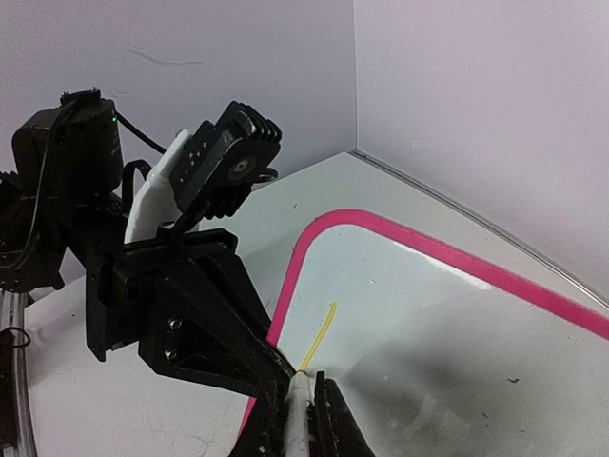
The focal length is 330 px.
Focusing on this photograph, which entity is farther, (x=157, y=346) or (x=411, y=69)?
(x=411, y=69)

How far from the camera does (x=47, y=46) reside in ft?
0.996

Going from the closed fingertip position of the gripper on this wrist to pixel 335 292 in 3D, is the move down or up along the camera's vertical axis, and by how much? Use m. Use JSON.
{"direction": "up", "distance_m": 0.026}

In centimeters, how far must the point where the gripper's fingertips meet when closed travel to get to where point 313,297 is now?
4.4

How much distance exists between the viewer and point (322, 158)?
27.46 inches

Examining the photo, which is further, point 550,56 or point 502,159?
point 502,159

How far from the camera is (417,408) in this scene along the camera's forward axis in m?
0.110

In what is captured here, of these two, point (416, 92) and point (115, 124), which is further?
point (416, 92)

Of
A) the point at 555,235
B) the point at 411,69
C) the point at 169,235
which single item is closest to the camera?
the point at 169,235

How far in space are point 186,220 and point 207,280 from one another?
3.3cm

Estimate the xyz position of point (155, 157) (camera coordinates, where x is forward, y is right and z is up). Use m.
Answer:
(0.481, -0.226, 0.114)

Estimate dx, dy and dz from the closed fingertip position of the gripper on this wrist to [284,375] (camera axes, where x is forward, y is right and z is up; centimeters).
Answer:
(4.2, -0.8, -1.4)

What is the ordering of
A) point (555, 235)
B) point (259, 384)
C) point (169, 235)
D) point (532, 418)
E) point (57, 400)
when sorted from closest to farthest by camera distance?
point (532, 418) < point (259, 384) < point (169, 235) < point (57, 400) < point (555, 235)

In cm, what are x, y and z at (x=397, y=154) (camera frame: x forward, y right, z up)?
(64.3, 20.5, 15.3)

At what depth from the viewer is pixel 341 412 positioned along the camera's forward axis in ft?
0.238

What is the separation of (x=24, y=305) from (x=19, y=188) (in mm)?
393

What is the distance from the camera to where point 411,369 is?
113 millimetres

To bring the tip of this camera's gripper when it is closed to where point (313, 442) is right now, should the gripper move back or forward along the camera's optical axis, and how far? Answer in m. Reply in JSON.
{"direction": "back", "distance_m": 0.026}

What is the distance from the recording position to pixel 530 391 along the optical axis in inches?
3.23

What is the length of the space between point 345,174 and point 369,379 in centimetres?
53.8

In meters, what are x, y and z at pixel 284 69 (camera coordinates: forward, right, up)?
(0.541, -0.024, 0.284)

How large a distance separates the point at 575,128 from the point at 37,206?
0.571 m

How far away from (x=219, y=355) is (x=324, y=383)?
8.8 cm

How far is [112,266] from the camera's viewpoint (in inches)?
5.28

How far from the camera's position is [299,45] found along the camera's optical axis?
53.0 centimetres

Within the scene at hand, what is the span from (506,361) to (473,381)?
0.049ft

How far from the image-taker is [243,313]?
6.21 inches
